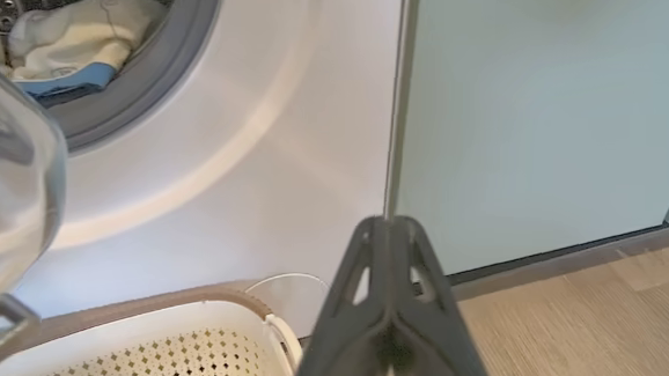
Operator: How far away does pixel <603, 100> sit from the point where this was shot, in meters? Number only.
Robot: 0.569
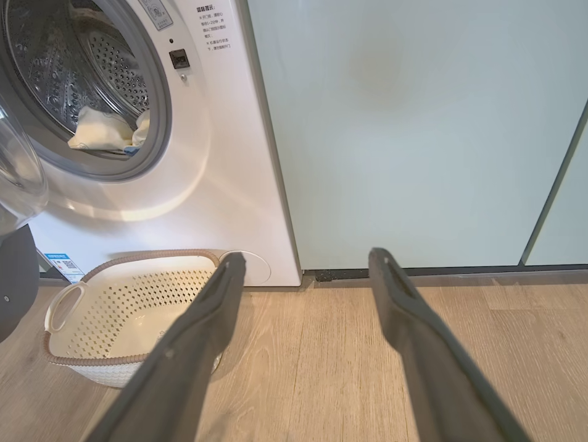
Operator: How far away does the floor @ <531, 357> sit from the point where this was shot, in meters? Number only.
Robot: 0.501
